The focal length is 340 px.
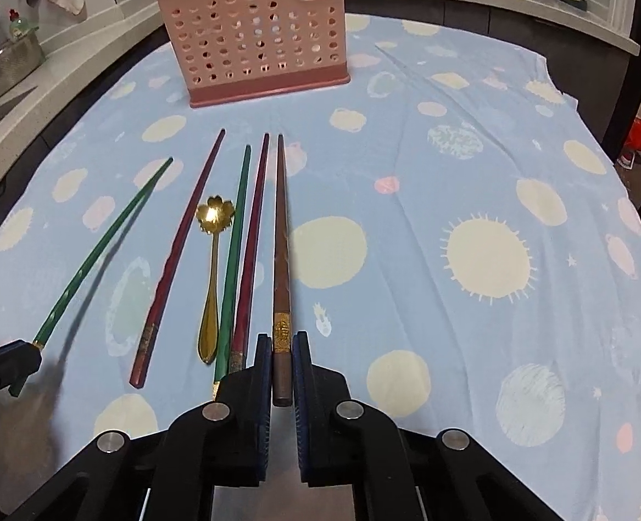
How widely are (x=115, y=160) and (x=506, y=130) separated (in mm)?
398

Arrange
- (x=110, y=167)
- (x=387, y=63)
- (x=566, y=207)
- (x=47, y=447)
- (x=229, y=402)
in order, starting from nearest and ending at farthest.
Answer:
(x=229, y=402)
(x=47, y=447)
(x=566, y=207)
(x=110, y=167)
(x=387, y=63)

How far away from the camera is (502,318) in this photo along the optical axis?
17.7 centimetres

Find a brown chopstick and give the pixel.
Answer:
(282, 244)

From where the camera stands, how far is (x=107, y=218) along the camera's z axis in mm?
246

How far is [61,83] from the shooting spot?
0.37 metres

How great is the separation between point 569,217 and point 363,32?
1.352 feet

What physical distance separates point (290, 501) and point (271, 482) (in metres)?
0.01

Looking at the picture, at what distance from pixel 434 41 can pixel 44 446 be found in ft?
2.08

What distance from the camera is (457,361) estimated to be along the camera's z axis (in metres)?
0.17

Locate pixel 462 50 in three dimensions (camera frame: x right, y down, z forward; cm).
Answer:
(22.0, -30.8, 40.4)

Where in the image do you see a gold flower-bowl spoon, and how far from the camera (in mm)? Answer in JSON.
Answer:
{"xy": [212, 277], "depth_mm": 206}

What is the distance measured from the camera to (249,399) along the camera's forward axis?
0.270ft

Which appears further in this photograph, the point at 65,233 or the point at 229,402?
the point at 65,233

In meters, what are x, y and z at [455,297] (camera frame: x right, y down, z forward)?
(0.079, 0.021, 0.188)

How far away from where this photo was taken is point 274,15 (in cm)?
27.1

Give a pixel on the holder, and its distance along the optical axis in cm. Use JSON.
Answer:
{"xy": [258, 40], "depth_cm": 28.7}

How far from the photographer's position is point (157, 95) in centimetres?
37.5

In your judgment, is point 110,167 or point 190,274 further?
point 110,167

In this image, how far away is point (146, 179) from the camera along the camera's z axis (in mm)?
271

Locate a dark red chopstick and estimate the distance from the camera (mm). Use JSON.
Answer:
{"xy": [173, 258], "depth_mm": 215}
